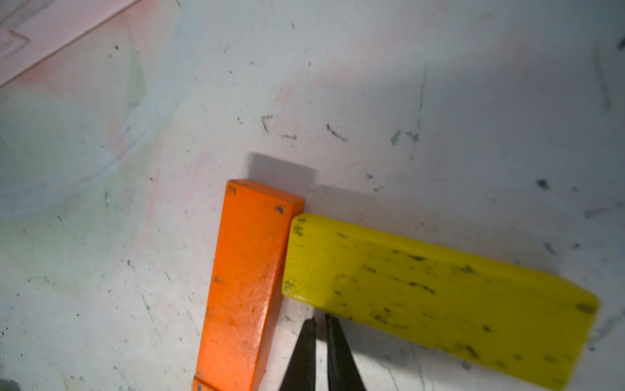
The distance from the camera to the orange block at 246,281 comes out to nine centimetres.
Seen from the camera, the spot at 295,33 lies at a depth of nine centimetres.
The depth at the yellow block at 436,297 is seven centimetres.
